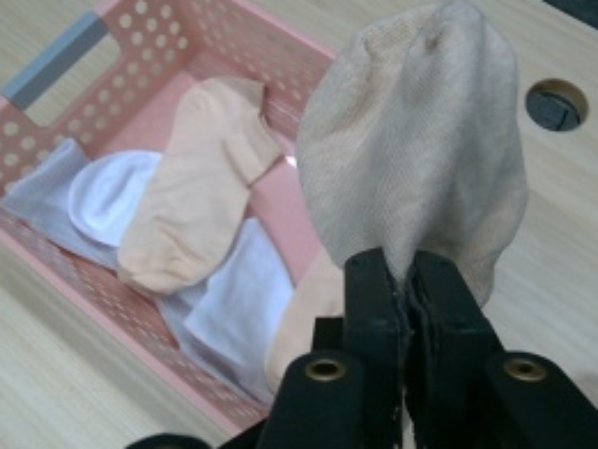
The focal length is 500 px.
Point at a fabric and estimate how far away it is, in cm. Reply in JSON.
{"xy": [109, 183], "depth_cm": 36.0}
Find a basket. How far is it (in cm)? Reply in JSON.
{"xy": [192, 35], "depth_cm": 39.1}
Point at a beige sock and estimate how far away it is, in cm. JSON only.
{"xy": [224, 150], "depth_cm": 37.2}
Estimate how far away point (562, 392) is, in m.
0.067
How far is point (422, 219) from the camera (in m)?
0.111
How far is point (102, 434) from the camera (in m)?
0.321
